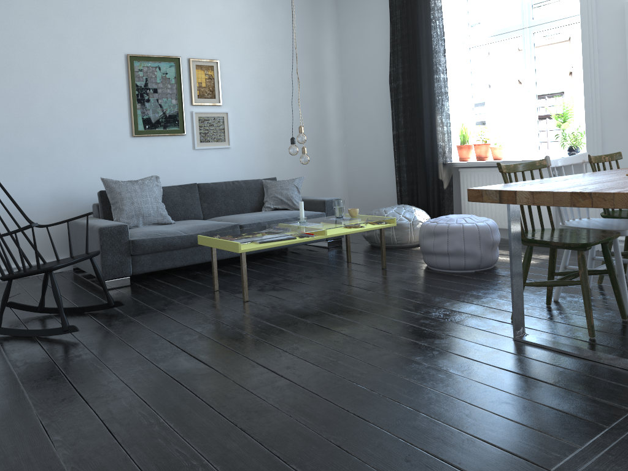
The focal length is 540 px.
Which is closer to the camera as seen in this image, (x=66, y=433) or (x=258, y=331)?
(x=66, y=433)

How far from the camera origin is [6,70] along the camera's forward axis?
456 centimetres

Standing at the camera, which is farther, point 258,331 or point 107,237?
point 107,237

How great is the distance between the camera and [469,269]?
404 cm

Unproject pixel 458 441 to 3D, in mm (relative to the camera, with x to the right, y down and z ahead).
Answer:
(451, 636, 1770)

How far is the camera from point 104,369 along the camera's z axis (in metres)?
2.55

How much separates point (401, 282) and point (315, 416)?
1.99 meters

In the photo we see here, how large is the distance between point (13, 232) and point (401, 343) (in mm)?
2166

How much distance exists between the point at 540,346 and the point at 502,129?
3.62 meters

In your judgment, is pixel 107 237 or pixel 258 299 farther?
pixel 107 237

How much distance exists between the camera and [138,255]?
4271 millimetres

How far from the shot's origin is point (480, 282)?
12.1ft

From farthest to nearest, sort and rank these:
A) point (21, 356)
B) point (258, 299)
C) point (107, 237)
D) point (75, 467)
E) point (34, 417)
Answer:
point (107, 237)
point (258, 299)
point (21, 356)
point (34, 417)
point (75, 467)

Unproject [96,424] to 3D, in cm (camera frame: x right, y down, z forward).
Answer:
(-78, 67, 203)

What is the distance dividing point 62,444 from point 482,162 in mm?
4413

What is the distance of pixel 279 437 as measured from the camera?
73.3 inches

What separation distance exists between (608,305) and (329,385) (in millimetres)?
1766

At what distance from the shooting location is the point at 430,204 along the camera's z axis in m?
5.69

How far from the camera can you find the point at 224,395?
2.21m

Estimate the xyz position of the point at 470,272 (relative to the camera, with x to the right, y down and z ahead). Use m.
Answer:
(1.15, 0.27, 4.03)

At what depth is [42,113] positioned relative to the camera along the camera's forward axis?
15.6ft

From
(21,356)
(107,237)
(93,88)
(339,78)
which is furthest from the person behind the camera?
(339,78)

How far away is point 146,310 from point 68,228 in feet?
2.39
